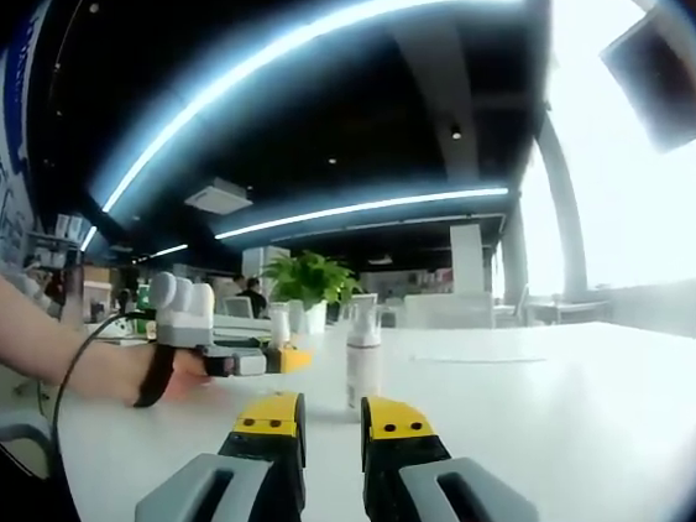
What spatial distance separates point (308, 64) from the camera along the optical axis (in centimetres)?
179.0

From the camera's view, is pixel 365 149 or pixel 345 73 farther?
pixel 365 149

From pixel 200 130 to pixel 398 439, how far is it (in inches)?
129.89

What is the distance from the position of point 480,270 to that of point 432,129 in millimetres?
3127

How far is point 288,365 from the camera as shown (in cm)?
27.7

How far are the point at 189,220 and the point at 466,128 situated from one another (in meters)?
4.811

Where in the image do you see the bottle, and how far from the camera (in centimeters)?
(362, 360), 24.1 centimeters

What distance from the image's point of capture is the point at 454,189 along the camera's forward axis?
3.673 m

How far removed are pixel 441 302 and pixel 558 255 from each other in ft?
6.411

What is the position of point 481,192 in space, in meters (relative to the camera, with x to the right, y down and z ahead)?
(2.063, -1.076, 3.597)

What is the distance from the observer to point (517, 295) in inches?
146.57

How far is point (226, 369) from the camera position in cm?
23.6

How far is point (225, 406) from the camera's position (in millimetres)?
244

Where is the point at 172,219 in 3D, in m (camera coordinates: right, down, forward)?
(-3.370, -0.836, 4.202)

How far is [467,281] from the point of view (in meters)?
4.670

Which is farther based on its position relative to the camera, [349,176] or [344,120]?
[349,176]

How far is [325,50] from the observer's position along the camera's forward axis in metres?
1.646

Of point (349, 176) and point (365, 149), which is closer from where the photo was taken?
point (365, 149)
